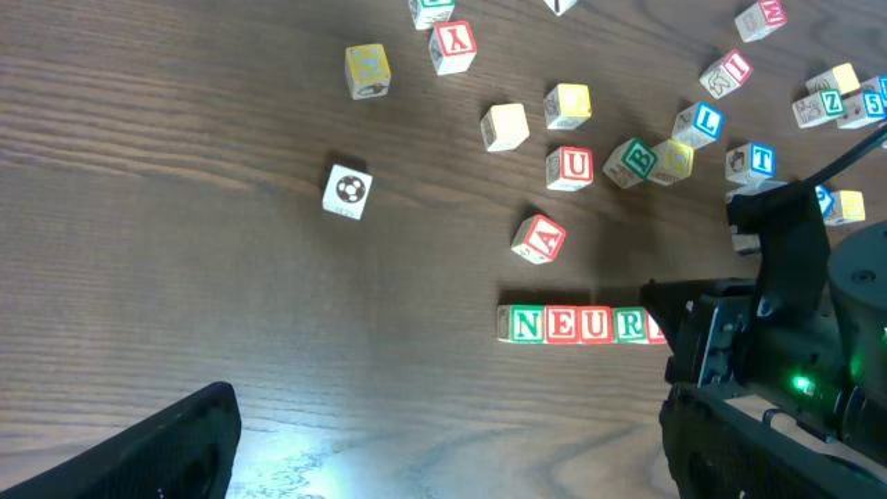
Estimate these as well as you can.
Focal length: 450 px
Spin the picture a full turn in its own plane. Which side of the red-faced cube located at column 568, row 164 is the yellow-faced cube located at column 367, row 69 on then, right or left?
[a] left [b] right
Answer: a
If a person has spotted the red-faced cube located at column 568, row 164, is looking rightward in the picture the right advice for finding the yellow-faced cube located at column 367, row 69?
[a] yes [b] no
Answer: b
